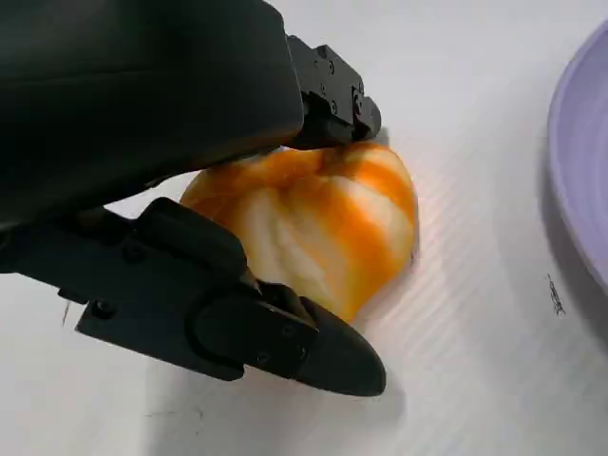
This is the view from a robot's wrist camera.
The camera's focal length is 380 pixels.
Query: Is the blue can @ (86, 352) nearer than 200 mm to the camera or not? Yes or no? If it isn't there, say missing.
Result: missing
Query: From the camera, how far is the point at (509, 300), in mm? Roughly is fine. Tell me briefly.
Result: 125 mm or so.
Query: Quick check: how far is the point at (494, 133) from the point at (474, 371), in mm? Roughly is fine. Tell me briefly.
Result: They're about 99 mm apart.
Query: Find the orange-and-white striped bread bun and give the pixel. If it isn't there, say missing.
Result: (323, 223)
